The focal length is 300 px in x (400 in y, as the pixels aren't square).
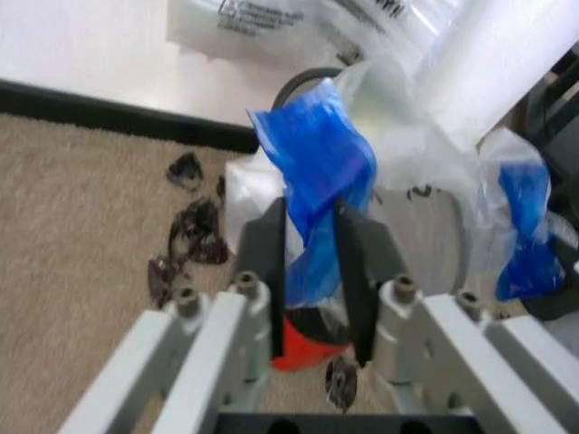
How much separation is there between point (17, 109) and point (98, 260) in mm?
221

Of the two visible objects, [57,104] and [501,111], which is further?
[501,111]

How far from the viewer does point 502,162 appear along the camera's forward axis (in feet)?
0.86

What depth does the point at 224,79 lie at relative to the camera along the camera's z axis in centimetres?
46.5

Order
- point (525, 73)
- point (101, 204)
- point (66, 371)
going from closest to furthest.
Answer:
point (66, 371) → point (101, 204) → point (525, 73)

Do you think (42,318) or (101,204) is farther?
(101,204)

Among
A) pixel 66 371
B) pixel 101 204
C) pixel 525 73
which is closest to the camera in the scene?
pixel 66 371

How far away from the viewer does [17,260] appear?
37.9cm

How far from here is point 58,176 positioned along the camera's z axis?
439 mm

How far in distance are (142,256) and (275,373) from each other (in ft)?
0.78

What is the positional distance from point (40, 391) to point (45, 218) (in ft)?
0.57

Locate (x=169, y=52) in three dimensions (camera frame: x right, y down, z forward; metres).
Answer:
(-0.171, -0.176, 0.420)

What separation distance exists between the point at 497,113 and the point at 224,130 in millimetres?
566

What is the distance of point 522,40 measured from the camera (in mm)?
506

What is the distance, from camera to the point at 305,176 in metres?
0.14

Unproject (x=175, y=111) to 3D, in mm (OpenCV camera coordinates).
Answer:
(-191, -132, 493)

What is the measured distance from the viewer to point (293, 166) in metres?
0.14

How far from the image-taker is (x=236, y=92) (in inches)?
19.07

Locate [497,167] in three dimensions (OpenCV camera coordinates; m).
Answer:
(0.187, -0.033, 0.266)

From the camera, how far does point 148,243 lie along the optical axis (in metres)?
0.45

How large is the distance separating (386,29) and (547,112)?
1002mm
